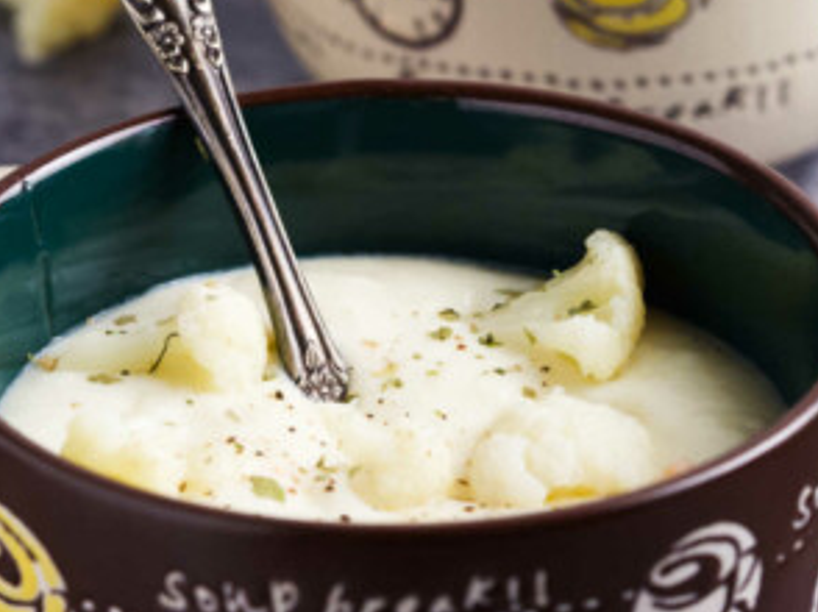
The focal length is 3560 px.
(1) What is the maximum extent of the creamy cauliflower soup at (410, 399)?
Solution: 3.9 inches.
